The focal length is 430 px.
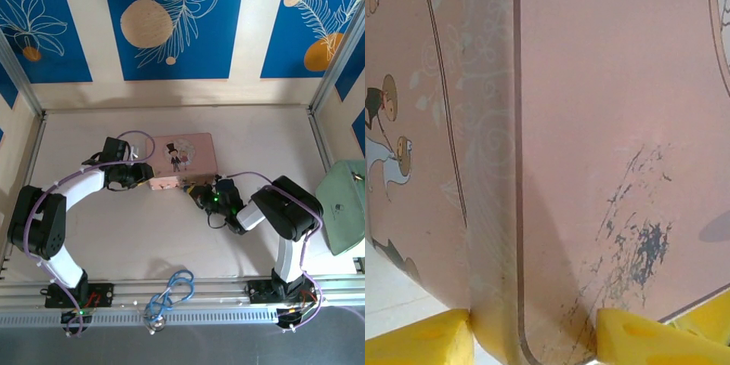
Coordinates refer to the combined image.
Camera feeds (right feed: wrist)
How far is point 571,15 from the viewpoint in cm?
8.2

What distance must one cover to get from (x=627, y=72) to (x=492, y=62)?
33mm

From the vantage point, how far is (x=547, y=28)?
0.078 metres

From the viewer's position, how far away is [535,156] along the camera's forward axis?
0.080m

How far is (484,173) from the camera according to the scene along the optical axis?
0.263 ft

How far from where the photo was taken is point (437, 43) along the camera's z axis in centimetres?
9.3

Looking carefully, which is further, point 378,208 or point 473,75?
point 378,208

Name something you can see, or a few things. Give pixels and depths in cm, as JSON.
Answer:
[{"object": "pink box", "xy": [633, 130], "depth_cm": 9.8}]

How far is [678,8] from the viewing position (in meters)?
0.102

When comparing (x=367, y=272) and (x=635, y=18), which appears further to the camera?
(x=367, y=272)

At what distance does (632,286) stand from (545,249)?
3.1 centimetres

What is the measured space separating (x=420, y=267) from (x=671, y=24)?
0.090 m

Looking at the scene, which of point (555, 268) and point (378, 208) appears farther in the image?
point (378, 208)

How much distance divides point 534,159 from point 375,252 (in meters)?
0.092

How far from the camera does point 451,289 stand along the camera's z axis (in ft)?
0.337

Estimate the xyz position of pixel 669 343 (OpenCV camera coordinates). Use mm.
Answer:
(21, 28, 75)

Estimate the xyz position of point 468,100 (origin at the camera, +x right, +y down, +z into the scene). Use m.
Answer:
(-0.015, -0.016, 0.082)

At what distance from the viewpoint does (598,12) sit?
86mm
